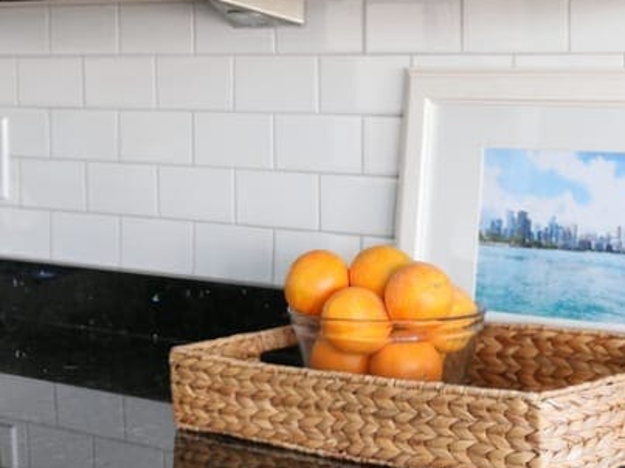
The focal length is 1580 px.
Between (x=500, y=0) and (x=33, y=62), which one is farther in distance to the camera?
(x=33, y=62)

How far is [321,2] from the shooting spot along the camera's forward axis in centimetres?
225

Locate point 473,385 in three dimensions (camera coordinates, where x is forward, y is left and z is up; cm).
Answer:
(199, -20, -19)

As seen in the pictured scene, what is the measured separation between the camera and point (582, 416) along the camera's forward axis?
1.61m

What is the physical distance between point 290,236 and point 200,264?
0.19 metres

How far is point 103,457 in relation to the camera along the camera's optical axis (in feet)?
5.92

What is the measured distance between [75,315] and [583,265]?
981mm

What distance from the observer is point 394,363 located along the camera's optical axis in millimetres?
1767

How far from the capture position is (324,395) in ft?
5.69

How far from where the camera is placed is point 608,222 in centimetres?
198

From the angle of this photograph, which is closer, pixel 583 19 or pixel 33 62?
pixel 583 19

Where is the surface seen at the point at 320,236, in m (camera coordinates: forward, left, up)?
(2.31, -0.01, 0.00)

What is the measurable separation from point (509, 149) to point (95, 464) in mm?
684

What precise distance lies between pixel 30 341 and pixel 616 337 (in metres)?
1.05

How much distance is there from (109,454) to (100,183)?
2.78ft

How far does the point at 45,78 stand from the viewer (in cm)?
264

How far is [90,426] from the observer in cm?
197

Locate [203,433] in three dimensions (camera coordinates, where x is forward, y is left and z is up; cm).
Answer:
(188, 13, -24)

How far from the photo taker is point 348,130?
2.25 m

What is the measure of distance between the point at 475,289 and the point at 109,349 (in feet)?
2.14

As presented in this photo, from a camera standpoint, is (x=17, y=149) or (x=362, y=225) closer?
(x=362, y=225)
